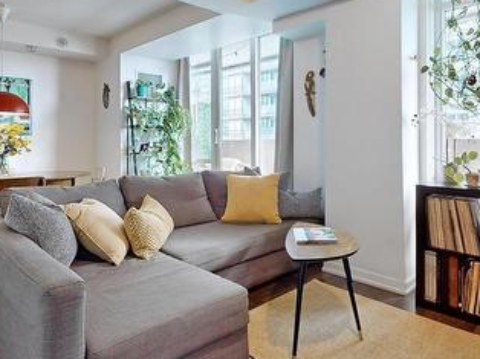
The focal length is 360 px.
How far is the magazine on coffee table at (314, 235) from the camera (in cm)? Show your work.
Edge pixels: (292, 235), (335, 234)
True span ~ 25.3 cm
Apparent span = sqrt((335 - 292)**2 + (235 - 234)**2) = 43 px
Distance = focal length * true span / apparent span = 360 * 25.3 / 43 = 211.8 cm
